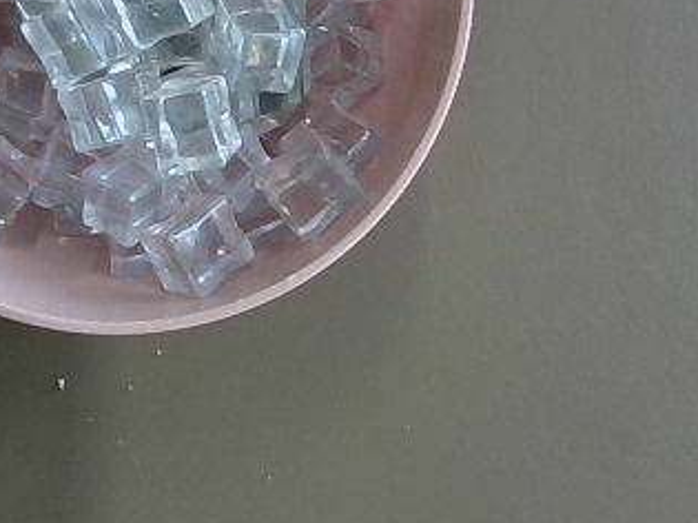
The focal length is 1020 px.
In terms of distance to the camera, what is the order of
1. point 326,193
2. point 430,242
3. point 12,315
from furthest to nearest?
point 430,242, point 326,193, point 12,315

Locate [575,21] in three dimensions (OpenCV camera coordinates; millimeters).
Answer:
(86, -91, 390)

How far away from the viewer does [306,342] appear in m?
0.387

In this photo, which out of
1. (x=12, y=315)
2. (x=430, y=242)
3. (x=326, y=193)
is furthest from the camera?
(x=430, y=242)

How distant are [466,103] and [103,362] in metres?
0.167

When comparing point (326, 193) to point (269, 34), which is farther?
point (326, 193)

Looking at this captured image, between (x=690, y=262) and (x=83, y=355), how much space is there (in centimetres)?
23.1

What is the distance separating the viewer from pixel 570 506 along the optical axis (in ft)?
1.315

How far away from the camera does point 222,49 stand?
290mm

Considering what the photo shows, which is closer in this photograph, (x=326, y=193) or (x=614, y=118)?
(x=326, y=193)

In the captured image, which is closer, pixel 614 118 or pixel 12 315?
pixel 12 315

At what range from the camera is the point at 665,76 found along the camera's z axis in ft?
1.295

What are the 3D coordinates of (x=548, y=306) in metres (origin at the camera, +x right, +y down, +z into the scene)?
(0.075, 0.017, 0.396)

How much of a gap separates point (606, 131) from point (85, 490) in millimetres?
237

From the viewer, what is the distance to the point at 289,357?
1.268 ft

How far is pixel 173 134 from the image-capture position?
292 millimetres

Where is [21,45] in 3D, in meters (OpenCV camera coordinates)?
(-0.109, -0.071, 0.329)

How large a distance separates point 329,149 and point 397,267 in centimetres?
9.1

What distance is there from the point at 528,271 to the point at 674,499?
102 millimetres

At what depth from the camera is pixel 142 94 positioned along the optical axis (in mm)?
290

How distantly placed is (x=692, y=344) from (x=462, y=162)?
0.111 meters

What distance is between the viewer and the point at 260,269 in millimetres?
306

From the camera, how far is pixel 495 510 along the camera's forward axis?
1.306ft
